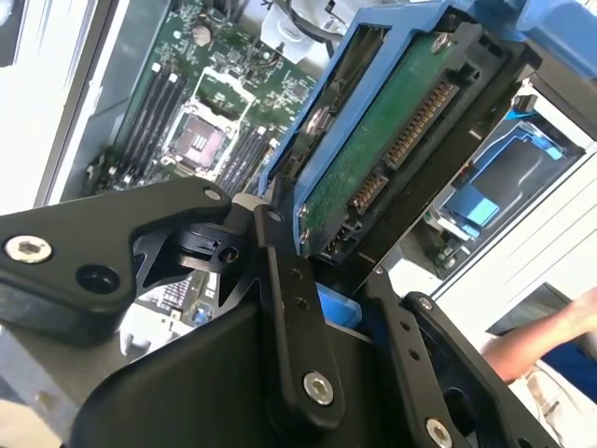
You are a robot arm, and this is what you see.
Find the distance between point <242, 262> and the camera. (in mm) 110
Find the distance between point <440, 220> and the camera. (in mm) 384
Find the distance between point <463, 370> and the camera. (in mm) 98
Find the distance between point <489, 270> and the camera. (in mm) 634
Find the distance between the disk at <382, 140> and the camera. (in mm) 105
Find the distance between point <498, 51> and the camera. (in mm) 87
